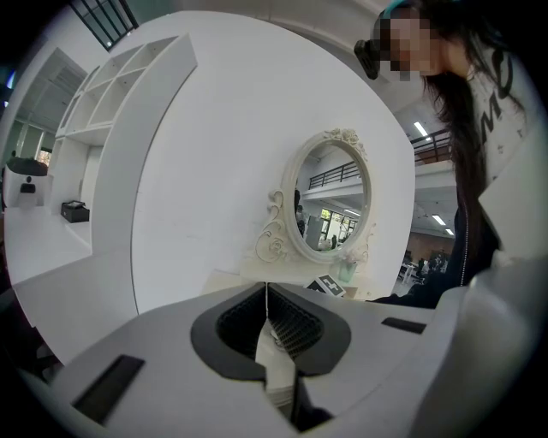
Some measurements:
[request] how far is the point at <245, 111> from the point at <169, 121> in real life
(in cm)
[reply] 39.2
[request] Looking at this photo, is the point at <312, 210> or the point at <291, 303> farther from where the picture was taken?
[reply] point at <312, 210>
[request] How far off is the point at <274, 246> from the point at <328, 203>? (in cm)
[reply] 34.0
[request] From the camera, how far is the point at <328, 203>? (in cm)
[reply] 60.7
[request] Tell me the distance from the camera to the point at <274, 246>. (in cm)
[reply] 53.2
